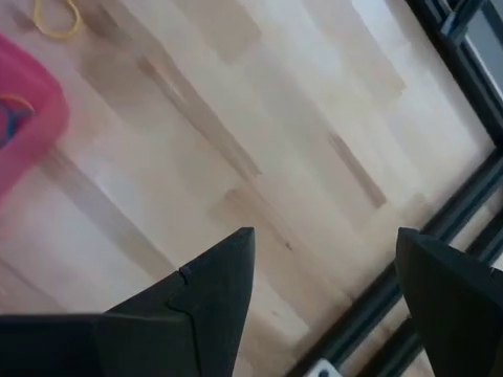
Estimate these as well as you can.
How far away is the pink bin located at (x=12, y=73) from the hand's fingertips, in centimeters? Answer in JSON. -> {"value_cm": 25.5}
